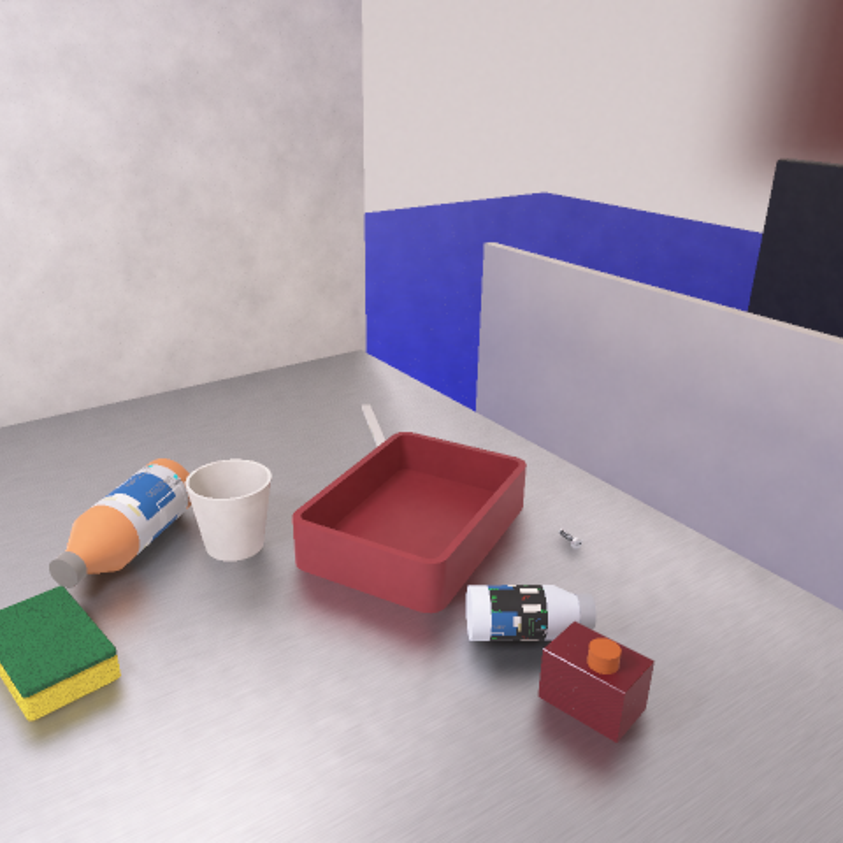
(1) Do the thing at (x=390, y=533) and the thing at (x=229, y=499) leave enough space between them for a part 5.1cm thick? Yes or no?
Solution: no
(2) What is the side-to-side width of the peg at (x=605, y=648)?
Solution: 2.2cm
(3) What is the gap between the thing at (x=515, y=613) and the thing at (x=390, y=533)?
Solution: 2.2cm
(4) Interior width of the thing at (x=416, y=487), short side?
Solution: 14.5cm
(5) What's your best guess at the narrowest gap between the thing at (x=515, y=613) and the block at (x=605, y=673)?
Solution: 1.9cm
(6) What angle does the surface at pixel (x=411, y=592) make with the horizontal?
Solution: 90 degrees
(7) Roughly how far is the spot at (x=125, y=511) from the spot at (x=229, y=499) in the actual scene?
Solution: 10.2cm
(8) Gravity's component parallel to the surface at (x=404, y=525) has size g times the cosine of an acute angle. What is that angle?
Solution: 90 degrees
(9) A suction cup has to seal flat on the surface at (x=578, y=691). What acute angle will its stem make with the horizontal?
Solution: 0 degrees
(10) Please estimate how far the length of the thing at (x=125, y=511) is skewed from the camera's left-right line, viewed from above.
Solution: 73 degrees
